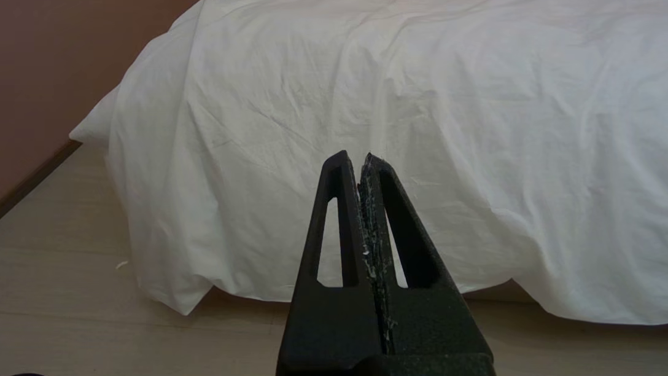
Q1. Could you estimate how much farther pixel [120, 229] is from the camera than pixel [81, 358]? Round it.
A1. 29 centimeters.

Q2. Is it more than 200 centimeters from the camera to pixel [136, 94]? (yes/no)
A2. No.

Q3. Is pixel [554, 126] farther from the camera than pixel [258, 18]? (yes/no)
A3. No.

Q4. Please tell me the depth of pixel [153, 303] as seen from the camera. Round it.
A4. 92 centimeters.

